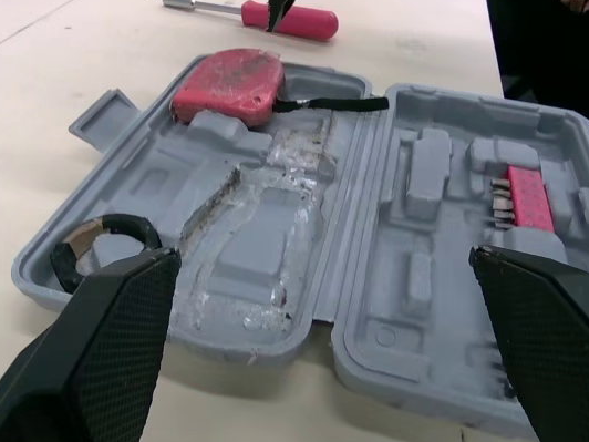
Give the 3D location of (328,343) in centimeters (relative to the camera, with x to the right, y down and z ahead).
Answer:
(1.3, 4.9, 17.1)

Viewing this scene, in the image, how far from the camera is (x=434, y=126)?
265mm

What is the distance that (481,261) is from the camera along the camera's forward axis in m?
0.097

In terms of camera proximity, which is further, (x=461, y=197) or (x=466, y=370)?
(x=461, y=197)

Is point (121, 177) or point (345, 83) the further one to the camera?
point (345, 83)

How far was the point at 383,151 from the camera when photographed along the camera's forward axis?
22.9cm

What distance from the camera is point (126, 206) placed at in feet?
0.676

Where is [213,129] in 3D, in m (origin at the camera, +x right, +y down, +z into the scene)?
(-0.046, -0.051, 0.242)

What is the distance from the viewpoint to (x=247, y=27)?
0.385m

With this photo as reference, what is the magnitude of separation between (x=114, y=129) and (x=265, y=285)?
12.1 cm

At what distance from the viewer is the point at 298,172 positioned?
0.761 ft

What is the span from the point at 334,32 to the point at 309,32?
2.1 cm

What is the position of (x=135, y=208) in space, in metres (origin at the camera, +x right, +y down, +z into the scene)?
(-0.076, -0.006, 0.205)

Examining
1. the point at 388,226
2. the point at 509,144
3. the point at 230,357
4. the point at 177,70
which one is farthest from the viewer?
the point at 177,70

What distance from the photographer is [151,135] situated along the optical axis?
240 millimetres

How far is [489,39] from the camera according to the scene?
0.384 m

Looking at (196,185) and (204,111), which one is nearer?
(196,185)

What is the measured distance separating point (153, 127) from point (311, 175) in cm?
9.3

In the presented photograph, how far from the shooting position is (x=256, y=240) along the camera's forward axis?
0.647 ft

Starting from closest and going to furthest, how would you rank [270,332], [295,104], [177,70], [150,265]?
1. [150,265]
2. [270,332]
3. [295,104]
4. [177,70]

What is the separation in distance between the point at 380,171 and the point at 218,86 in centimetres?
11.3

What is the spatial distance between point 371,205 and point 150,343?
138 mm

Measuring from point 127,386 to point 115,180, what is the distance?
0.532ft
